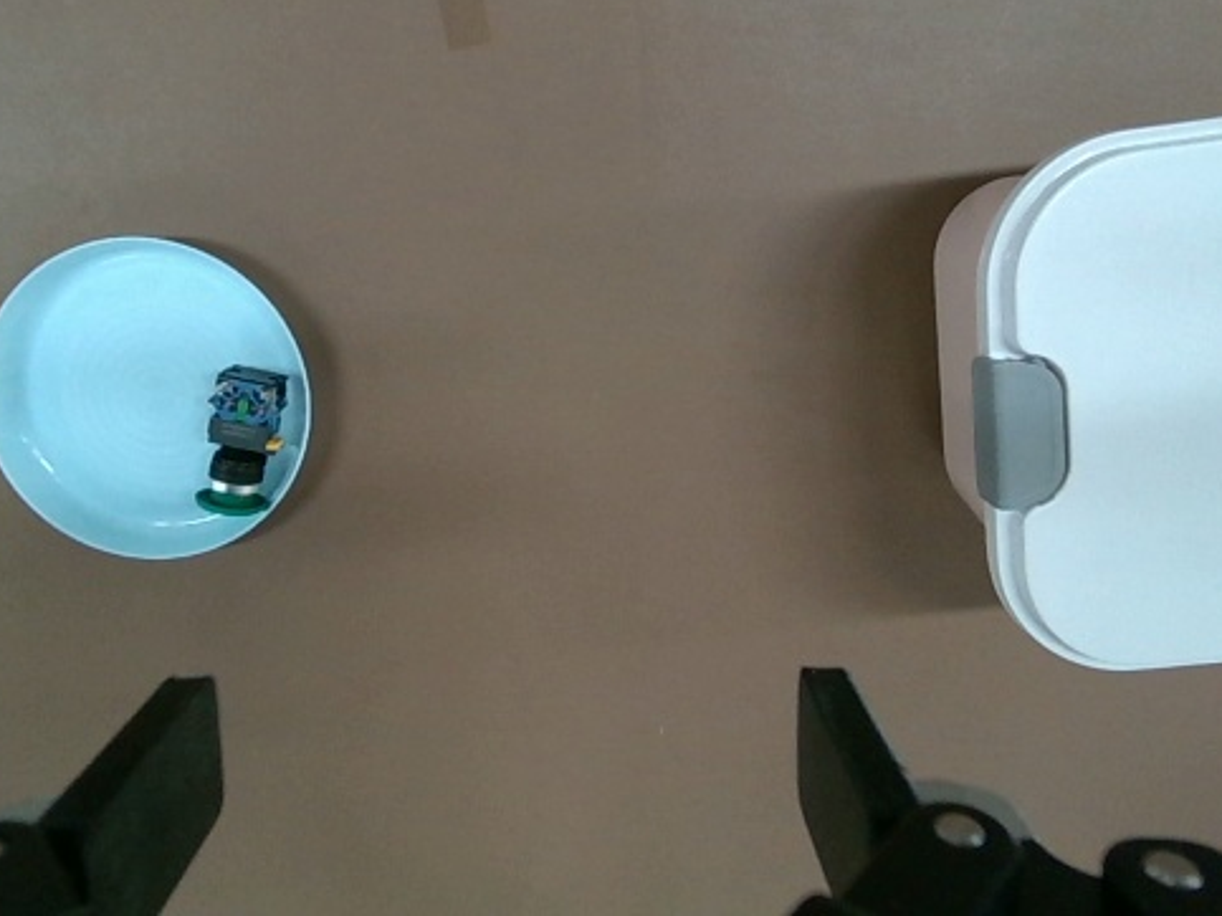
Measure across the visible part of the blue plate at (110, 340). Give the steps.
Actual span: about 18.3 cm
Edge pixels: (145, 239), (145, 557)
Span in pixels = 557 - 239 = 318 px
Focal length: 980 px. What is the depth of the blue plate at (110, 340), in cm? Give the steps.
Distance from the camera = focal length * actual span / span in pixels = 980 * 18.3 / 318 = 56.4 cm
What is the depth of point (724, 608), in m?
0.584
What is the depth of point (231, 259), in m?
0.551
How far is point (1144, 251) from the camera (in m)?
0.395
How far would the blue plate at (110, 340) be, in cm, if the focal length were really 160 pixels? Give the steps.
Distance from the camera = focal length * actual span / span in pixels = 160 * 18.3 / 318 = 9.2 cm
